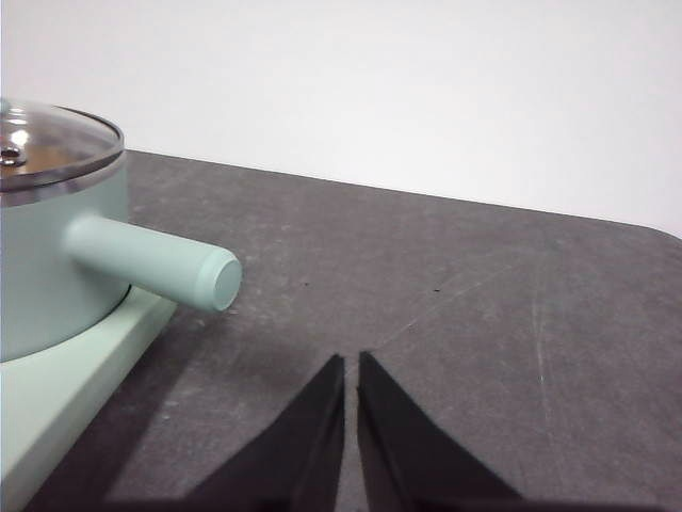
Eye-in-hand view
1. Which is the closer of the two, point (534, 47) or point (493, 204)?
Depth-wise, of point (534, 47) and point (493, 204), the nearer is point (534, 47).
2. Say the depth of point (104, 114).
From where the picture was taken, point (104, 114) is about 0.734 m away.
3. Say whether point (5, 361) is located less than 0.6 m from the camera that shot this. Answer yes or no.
Yes
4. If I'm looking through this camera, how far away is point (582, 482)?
Point (582, 482) lies at roughly 0.286 m from the camera.
